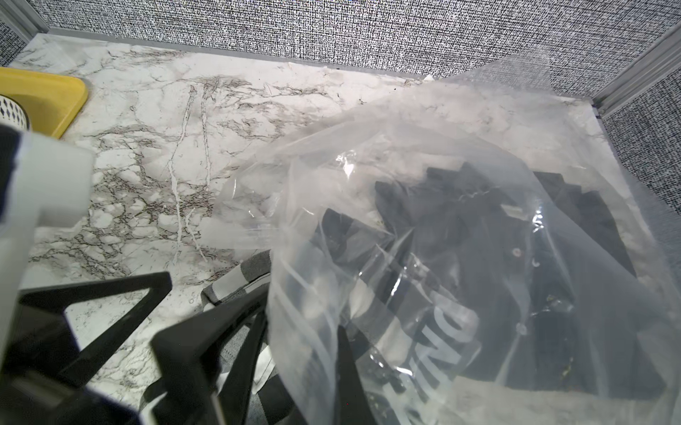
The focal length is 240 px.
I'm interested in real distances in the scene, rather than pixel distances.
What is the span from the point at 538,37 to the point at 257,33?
53.4 centimetres

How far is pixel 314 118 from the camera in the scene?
1.423 ft

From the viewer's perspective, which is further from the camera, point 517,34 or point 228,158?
point 517,34

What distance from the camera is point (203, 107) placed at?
427mm

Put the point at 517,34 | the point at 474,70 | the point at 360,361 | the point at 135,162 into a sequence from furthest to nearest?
1. the point at 474,70
2. the point at 517,34
3. the point at 135,162
4. the point at 360,361

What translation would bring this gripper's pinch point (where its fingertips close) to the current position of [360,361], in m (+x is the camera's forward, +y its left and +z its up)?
(0.145, -0.029, -0.095)

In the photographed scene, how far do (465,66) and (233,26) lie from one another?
1.563 ft

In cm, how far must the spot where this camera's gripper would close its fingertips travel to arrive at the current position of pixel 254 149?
35.5

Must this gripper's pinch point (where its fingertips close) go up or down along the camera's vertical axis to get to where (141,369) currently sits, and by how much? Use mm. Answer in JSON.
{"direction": "down", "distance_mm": 120}

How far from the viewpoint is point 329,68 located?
49.3 cm

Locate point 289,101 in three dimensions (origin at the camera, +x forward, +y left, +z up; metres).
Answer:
(0.447, 0.079, 0.184)

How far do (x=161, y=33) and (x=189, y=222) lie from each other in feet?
1.410

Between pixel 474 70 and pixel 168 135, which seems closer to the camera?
pixel 168 135

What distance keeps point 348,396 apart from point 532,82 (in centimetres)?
66.7

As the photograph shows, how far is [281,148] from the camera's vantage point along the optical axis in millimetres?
395

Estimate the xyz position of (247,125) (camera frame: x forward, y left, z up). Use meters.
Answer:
(0.416, 0.148, 0.131)

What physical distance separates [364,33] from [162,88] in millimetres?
392

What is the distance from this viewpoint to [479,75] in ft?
1.639

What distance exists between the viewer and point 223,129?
409 millimetres

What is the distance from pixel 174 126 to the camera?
15.94 inches

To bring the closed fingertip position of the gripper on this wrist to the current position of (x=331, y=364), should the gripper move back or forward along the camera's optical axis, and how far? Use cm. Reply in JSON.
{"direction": "back", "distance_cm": 2.1}

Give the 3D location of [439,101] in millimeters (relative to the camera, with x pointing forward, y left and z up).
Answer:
(474, -215, 195)

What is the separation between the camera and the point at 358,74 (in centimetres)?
49.3

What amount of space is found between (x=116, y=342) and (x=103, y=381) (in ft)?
0.592

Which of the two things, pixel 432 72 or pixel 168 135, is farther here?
pixel 432 72

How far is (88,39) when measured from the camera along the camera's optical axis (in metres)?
0.493

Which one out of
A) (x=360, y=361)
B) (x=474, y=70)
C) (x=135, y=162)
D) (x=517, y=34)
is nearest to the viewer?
(x=360, y=361)
